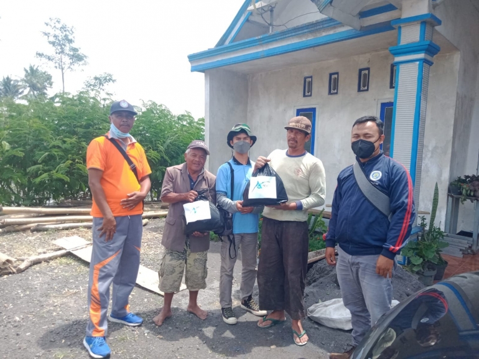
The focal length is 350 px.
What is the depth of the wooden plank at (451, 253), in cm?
570.3
